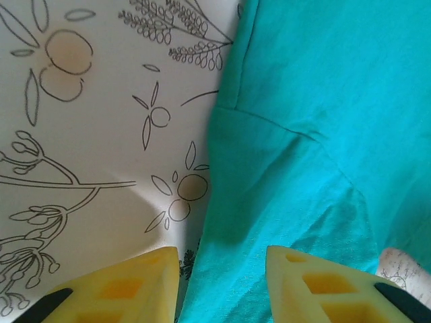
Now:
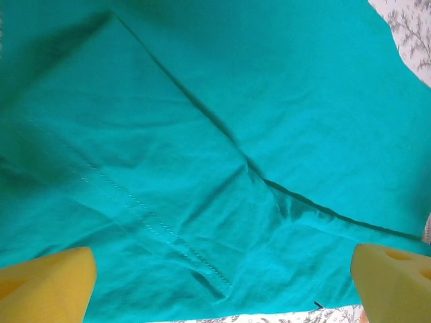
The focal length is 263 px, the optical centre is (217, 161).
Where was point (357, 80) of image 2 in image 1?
out of view
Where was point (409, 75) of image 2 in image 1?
out of view
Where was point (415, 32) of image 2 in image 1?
out of view
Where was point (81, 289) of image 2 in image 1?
on the gripper
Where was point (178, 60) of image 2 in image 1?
out of view
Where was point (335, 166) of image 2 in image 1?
out of view
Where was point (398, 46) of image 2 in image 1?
out of view
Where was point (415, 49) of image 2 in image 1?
out of view
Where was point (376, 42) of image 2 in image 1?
out of view
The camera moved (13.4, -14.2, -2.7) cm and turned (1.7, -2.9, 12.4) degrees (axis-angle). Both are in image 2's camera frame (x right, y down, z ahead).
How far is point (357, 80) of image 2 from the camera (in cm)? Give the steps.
Match in image 1: out of view, so can't triangulate
Estimated depth ≈ 25.6 cm
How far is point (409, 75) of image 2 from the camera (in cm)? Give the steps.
Match in image 1: out of view, so can't triangulate
Estimated depth ≈ 31.3 cm
